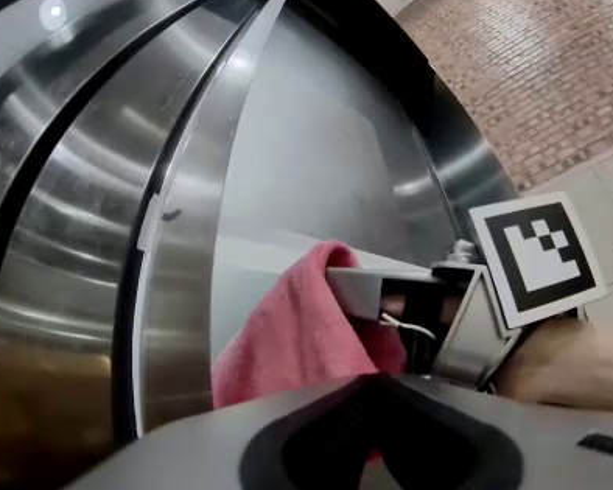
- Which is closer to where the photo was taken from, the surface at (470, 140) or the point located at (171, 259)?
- I'd say the point located at (171, 259).
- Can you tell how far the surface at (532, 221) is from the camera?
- 8.9 cm.
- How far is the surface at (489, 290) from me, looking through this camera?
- 9.2 cm or so.
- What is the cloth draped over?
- It is draped over a pale, flat-edged bar.
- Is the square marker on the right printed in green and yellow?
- No, the square marker is printed in black and white.
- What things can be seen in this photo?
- A cloth, shiny metal panels, a black-and-white square marker, part of a hand or arm, and brick-patterned paving.
